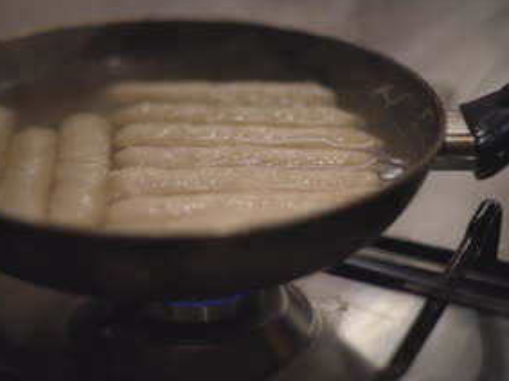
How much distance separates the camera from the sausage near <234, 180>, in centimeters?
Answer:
59.0 cm.
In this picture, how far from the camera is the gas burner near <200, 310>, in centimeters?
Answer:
56.4 cm.
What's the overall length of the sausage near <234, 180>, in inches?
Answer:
5.3 in.
